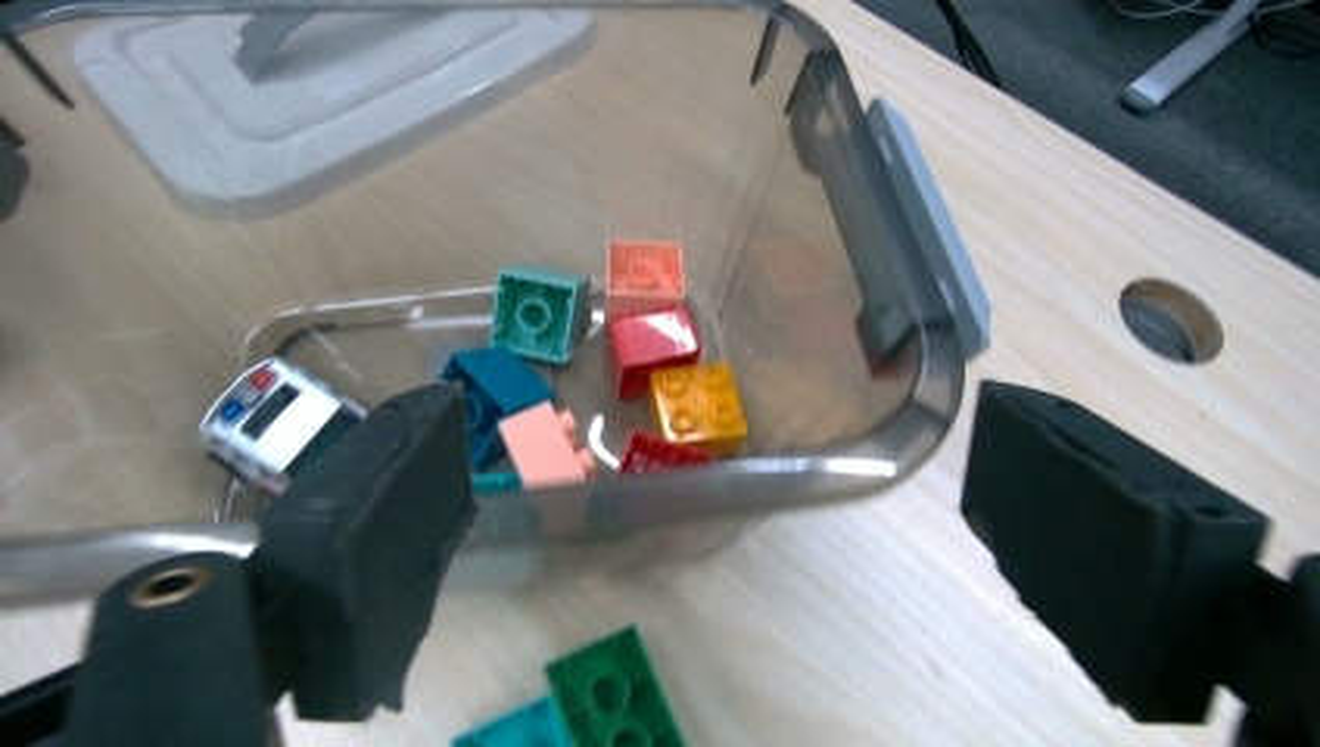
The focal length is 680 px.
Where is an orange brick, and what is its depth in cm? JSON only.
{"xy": [698, 406], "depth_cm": 25.5}
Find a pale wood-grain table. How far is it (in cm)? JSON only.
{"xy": [1091, 281], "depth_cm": 33.4}
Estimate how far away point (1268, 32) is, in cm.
159.6
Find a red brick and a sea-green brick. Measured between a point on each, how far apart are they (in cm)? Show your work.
Red brick: pixel (655, 343), depth ~ 25.4 cm
Sea-green brick: pixel (540, 315), depth ~ 27.1 cm
Difference across the image ~ 4.8 cm
Depth difference = 27.1 - 25.4 = 1.7 cm
Distance = sqrt(difference across the image**2 + depth difference**2) = sqrt(4.8**2 + 1.7**2) = 5.1 cm
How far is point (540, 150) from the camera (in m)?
0.340
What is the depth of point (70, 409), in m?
0.258
